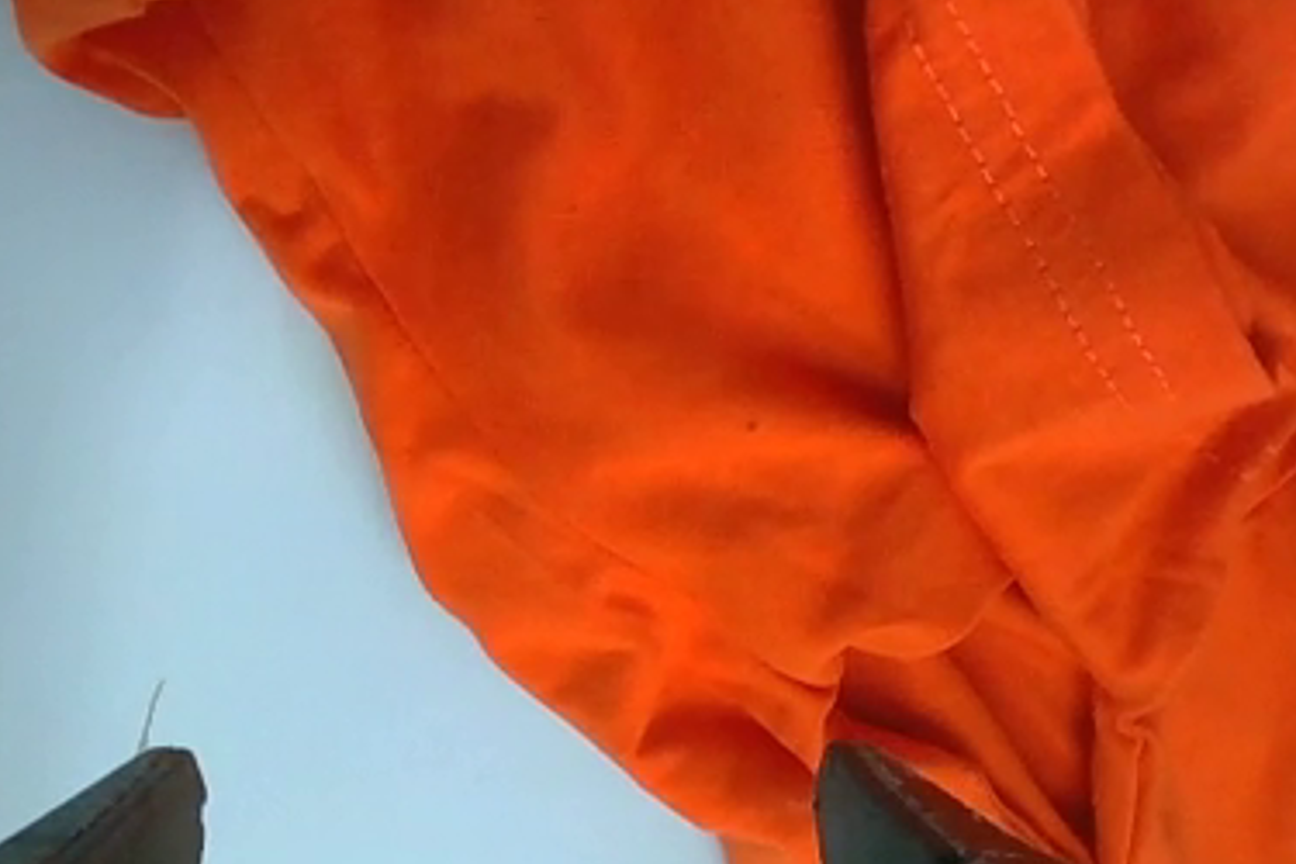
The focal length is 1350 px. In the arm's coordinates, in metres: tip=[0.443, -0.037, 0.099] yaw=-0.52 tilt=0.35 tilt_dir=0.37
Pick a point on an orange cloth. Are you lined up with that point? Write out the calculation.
Orange cloth: pixel (941, 257)
Spot straight below the gripper: (400, 462)
Gap right in the image ~ 0.075 m
Gap up in the image ~ 0.032 m
Image right, in the arm's axes = (cos(yaw), sin(yaw)) = (cos(-0.52), sin(-0.52)) = (0.868, -0.497)
Image up, in the arm's axes = (-sin(yaw), cos(yaw)) = (0.497, 0.868)
Move = gap right * image right + gap up * image up = 0.075 * (0.868, -0.497) + 0.032 * (0.497, 0.868) = (0.081, -0.009) m
Target = tip + move = (0.443, -0.037) + (0.081, -0.009) = (0.524, -0.046) m
Distance to move = sqrt(0.081**2 + (-0.009)**2) = 0.081 m
Lined up (within 0.02 m)? 0.081 >= 0.02, so no
